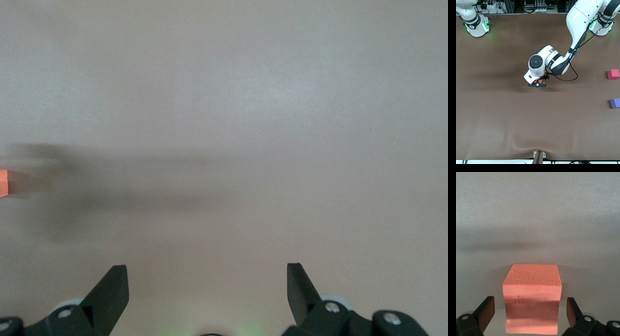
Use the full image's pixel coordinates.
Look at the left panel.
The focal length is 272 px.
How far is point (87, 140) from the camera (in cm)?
63.6
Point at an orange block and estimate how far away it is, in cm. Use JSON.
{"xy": [6, 182], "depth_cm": 65.2}
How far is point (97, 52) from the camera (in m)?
0.599
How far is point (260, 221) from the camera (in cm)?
66.0
